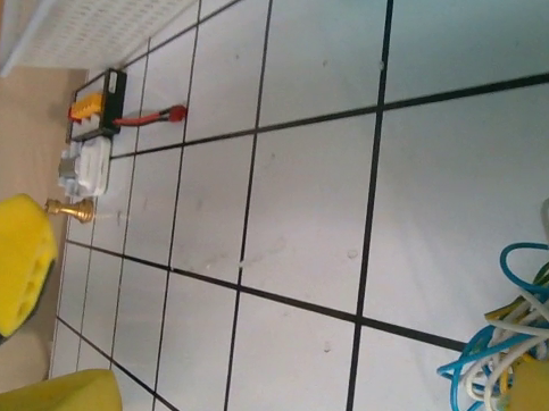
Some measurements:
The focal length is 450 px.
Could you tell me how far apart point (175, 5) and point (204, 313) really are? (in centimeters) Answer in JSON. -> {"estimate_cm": 25.0}
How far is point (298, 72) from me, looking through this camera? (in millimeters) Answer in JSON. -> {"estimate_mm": 264}
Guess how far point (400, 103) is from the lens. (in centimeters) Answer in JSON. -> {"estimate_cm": 20.3}
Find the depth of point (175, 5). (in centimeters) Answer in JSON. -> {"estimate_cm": 37.8}
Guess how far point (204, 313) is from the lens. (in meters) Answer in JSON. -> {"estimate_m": 0.312}
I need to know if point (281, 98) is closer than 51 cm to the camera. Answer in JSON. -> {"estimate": true}
